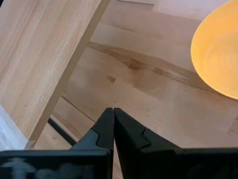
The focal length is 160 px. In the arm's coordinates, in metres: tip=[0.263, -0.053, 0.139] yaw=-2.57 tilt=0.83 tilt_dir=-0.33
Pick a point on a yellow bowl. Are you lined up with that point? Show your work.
Yellow bowl: pixel (234, 50)
Where the gripper would land if it went straight down: (167, 125)
Gap right in the picture ≈ 0.090 m
Gap up in the picture ≈ 0.091 m
Picture right, in the arm's axes = (cos(yaw), sin(yaw)) = (cos(-2.57), sin(-2.57)) = (-0.841, -0.541)
Picture up, in the arm's axes = (-sin(yaw), cos(yaw)) = (0.541, -0.841)
Move = gap right * picture right + gap up * picture up = 0.090 * (-0.841, -0.541) + 0.091 * (0.541, -0.841) = (-0.026, -0.125) m
New position = tip + move = (0.263, -0.053) + (-0.026, -0.125) = (0.237, -0.178) m
Distance to move = sqrt((-0.026)^2 + (-0.125)^2) = 0.128 m
Lined up (within 0.02 m)? 0.128 >= 0.02, so no
